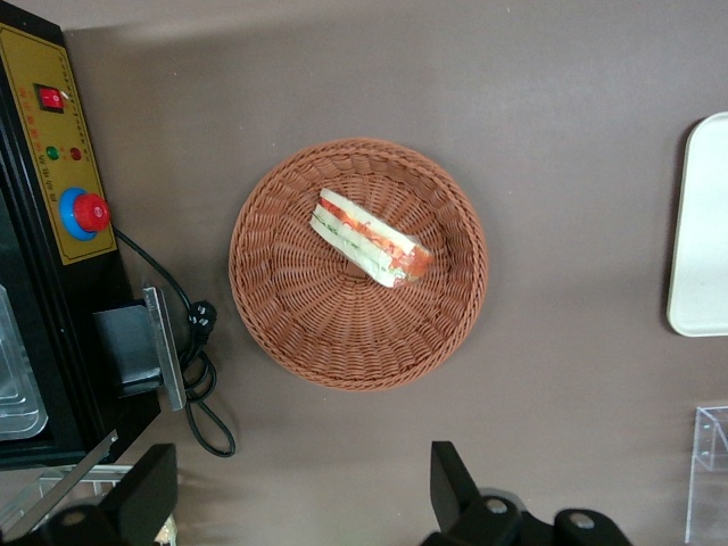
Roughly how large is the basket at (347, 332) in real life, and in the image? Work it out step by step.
Actual size ≈ 29.0 cm
Edges: (268, 174), (449, 355)
Apparent size = √((449 - 268)² + (355 - 174)²) = 256 px
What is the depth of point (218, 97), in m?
0.51
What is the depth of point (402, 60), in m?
0.50
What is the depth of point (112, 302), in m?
0.53
